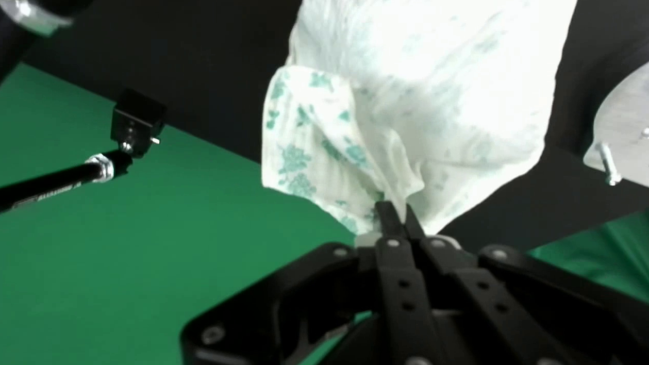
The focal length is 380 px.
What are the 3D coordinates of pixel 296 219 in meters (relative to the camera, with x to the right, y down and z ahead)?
(-0.046, 0.061, 0.620)

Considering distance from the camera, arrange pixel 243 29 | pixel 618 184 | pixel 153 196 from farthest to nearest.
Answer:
1. pixel 153 196
2. pixel 618 184
3. pixel 243 29

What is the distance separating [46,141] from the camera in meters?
0.506

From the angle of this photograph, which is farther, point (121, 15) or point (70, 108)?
point (70, 108)

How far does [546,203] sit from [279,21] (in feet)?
1.340

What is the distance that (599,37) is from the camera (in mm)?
308

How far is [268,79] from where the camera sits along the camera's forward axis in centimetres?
40.2

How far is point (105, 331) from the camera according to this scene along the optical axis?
48.1 centimetres

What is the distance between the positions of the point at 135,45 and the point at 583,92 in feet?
1.447

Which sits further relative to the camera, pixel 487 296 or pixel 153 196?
pixel 153 196

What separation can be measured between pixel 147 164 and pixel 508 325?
0.563m

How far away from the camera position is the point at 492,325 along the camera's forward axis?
0.270 ft

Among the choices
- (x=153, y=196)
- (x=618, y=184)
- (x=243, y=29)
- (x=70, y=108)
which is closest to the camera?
(x=243, y=29)

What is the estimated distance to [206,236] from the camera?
22.25 inches

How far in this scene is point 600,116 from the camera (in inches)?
13.86

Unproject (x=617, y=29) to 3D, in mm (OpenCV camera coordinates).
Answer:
(232, -122, 300)

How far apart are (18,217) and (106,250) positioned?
0.110 meters

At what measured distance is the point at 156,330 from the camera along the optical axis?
0.500 metres

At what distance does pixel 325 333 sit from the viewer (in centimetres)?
11.7

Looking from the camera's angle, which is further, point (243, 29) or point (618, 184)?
point (618, 184)

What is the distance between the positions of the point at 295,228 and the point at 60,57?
1.244 feet

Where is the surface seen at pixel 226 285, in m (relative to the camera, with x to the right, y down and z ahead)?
(-0.143, 0.150, 0.551)

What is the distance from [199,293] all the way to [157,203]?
0.470 feet
